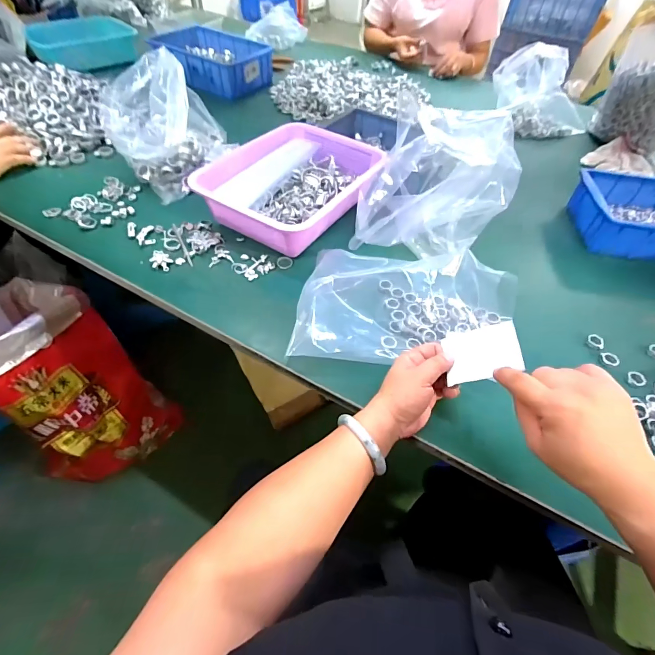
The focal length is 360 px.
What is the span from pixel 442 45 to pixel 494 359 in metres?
1.307

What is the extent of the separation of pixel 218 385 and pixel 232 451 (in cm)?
21.0

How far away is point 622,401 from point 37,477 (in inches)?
50.96

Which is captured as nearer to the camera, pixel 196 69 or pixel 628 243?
pixel 628 243

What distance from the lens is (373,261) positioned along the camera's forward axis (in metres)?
0.538

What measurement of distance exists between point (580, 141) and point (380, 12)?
81.1cm

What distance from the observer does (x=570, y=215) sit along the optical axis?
2.265 feet

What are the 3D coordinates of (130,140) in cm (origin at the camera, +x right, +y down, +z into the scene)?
(-31.2, -29.8, 57.7)

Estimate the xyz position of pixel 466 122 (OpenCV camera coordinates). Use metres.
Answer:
(0.196, -0.288, 0.509)

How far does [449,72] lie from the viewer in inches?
43.09

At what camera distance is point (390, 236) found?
23.21 inches

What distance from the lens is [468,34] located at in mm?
1214

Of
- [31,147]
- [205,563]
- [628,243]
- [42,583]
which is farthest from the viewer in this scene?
[42,583]

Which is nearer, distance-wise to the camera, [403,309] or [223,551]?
[223,551]

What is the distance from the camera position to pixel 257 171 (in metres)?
0.628

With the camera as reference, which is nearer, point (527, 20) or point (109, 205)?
point (109, 205)

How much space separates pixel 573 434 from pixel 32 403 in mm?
963

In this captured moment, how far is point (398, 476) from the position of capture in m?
1.043

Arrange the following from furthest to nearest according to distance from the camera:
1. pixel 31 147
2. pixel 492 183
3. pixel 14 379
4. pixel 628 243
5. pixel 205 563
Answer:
1. pixel 14 379
2. pixel 31 147
3. pixel 628 243
4. pixel 492 183
5. pixel 205 563

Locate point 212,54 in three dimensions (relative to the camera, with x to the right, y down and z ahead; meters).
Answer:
(-0.326, -0.775, 1.031)

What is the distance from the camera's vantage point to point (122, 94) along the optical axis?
65.2cm

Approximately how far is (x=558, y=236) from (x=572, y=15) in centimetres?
222.4

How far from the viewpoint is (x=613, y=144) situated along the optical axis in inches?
33.08
